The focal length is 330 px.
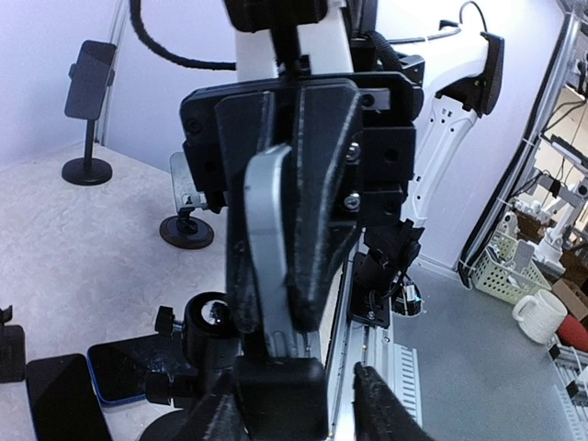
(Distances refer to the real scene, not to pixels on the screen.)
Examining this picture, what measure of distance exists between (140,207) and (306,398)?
55.2cm

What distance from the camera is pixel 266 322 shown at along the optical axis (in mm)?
75

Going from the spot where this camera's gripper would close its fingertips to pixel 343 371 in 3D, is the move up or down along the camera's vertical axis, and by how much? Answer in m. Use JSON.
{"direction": "down", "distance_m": 0.135}

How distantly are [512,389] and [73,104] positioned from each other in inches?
35.29

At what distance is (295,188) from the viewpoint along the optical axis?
8.4 cm

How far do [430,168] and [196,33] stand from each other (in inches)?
23.22

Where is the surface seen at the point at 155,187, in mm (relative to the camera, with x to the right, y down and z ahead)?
(-286, -68, 623)

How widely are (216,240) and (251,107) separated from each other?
1.494ft

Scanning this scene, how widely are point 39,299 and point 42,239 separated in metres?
0.125

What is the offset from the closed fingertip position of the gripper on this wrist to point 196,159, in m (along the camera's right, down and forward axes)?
(-0.045, -0.078, 0.043)

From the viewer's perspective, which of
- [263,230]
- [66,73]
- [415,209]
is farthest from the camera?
[66,73]

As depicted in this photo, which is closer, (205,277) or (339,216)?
(339,216)

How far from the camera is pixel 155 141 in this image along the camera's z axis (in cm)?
76.9

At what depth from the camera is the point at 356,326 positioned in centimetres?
45.4

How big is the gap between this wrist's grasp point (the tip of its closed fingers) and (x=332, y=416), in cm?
27.1

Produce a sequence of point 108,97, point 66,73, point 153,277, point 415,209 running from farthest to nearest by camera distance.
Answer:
point 108,97 > point 66,73 > point 415,209 > point 153,277

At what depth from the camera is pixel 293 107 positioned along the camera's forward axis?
0.111 meters

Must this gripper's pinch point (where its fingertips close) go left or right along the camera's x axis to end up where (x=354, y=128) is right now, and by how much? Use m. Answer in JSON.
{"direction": "right", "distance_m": 0.018}

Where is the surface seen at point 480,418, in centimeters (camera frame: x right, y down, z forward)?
(25.7, 27.3, 34.0)

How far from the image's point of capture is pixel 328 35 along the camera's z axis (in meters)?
0.120

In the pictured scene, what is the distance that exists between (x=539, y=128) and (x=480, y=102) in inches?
12.23

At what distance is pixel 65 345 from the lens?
0.267 meters

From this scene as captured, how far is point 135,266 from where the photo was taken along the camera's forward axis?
0.414 m

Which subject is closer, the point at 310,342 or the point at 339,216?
the point at 310,342

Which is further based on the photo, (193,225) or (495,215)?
(495,215)

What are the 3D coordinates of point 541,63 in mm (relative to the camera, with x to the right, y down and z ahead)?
(533, -340, 500)

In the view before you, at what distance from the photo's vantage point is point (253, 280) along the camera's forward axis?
2.89 inches
